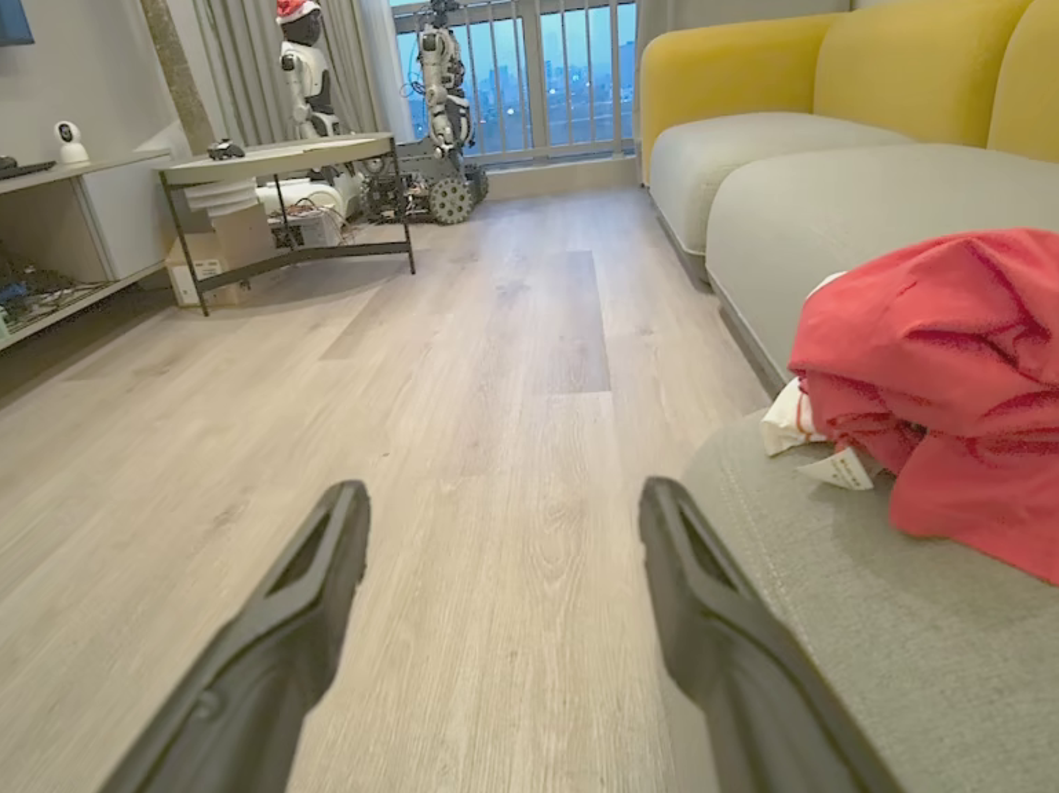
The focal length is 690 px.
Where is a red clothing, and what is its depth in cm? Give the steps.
Location: (986, 347)
Edges: (979, 549), (1030, 230)
Size in the image = √((1030 − 979)² + (549 − 230)²) = 323 px
Physical size ≈ 15.3 cm
Distance from the camera = focal length × physical size ÷ size in the image = 690 × 15.3 ÷ 323 = 32.7 cm
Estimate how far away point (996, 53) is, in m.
1.47
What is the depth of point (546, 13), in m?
3.58
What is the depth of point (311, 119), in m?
3.25
